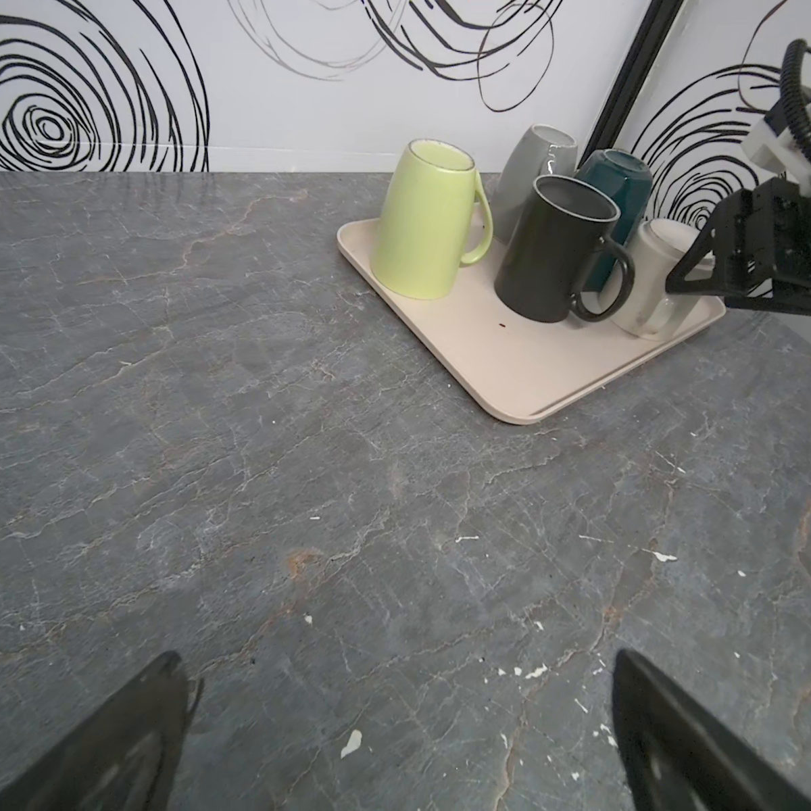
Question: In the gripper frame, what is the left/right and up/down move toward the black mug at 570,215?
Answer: Right by 13.8 centimeters, up by 5.3 centimeters

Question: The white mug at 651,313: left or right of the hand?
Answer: Right

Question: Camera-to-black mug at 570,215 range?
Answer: ~37.0 centimeters

